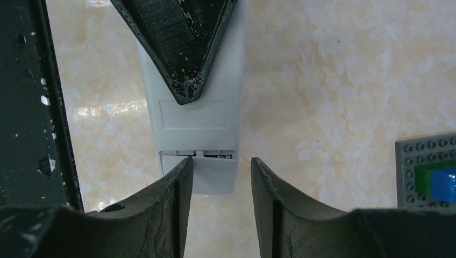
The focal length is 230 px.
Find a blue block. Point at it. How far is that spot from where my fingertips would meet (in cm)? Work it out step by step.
Where the fingertips would meet: at (221, 162), depth ~ 14.9 cm
Blue block: at (443, 176), depth ~ 25.1 cm
Forward = object depth - fingertip depth = 25.1 - 14.9 = 10.2 cm
Right of the fingertips ~ 24.0 cm
Down from the fingertips ~ 2.9 cm
Total distance = sqrt(forward**2 + right**2 + down**2) = sqrt(10.2**2 + 24.0**2 + 2.9**2) = 26.2 cm
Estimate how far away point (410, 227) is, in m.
0.033
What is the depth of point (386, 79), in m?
0.275
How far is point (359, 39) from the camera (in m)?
0.265
